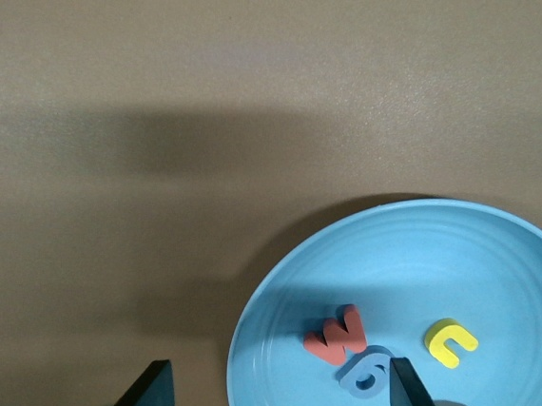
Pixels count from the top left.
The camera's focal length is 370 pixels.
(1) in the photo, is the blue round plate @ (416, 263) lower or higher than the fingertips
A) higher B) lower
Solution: A
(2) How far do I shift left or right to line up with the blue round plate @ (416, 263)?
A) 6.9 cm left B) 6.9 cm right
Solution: B
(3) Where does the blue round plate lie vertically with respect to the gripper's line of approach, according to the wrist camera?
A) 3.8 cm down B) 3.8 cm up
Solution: B
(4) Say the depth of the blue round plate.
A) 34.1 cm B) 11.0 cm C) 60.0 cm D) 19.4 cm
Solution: D
